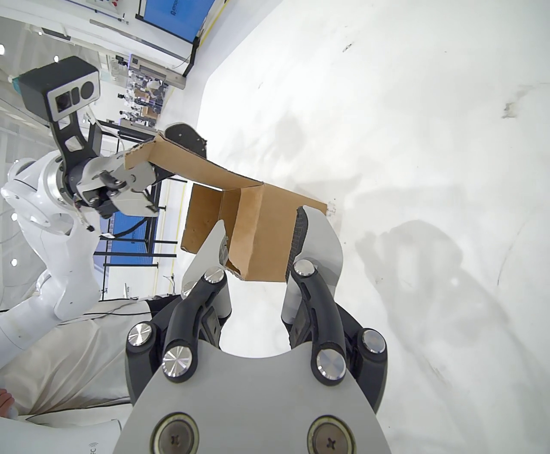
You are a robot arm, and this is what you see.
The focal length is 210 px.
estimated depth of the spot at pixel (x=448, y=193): 11.8 centimetres
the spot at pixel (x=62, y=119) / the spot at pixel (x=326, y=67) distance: 28.2 centimetres
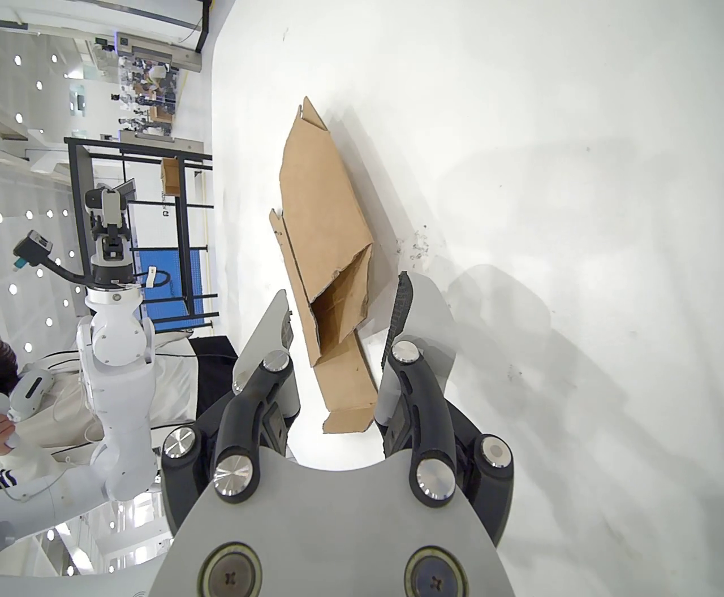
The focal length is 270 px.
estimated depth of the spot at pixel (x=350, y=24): 16.7 centimetres
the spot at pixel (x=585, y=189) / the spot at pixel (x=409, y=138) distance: 8.9 centimetres
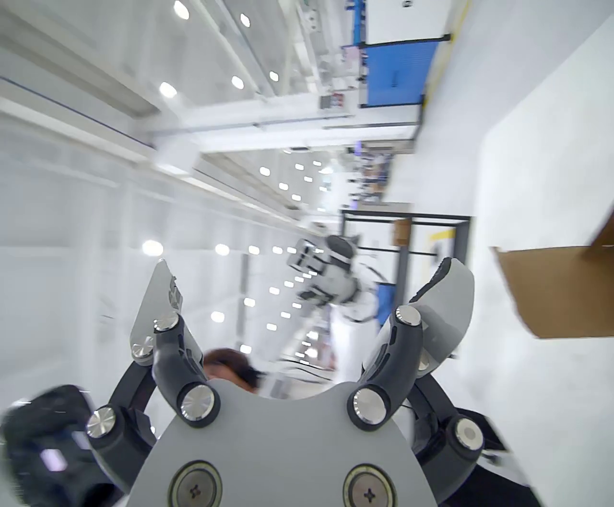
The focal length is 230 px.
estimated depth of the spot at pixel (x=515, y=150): 36.3 centimetres
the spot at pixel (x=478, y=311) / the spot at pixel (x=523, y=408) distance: 20.4 centimetres
